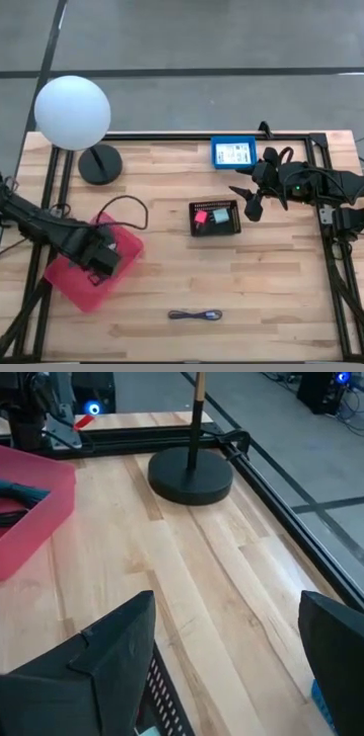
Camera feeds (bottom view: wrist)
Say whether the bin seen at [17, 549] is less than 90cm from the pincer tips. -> yep
